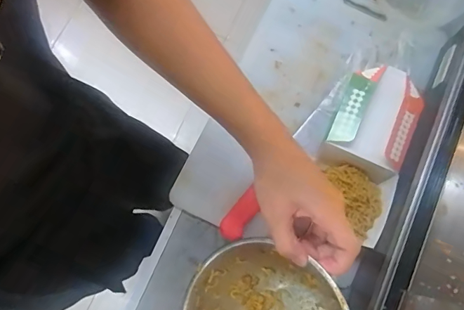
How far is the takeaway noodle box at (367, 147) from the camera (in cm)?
55.3
